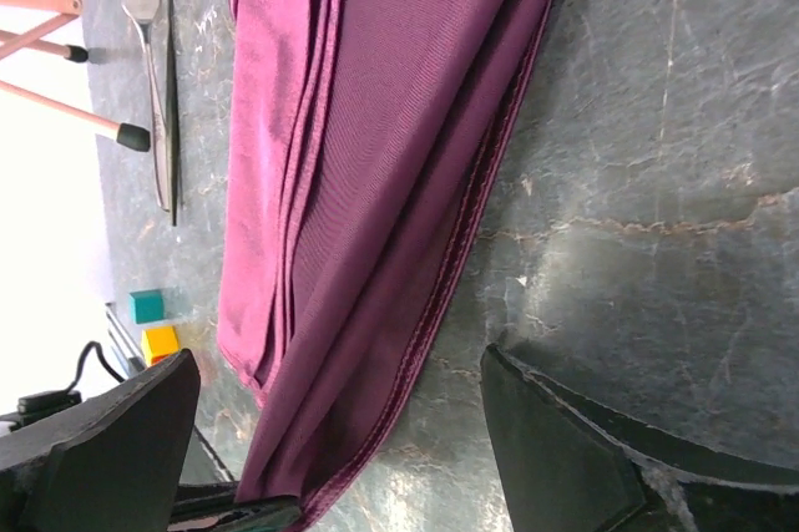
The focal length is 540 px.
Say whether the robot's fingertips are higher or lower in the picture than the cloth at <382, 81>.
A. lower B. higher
A.

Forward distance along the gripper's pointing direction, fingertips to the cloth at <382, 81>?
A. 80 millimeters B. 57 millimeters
A.

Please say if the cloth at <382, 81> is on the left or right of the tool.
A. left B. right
B.

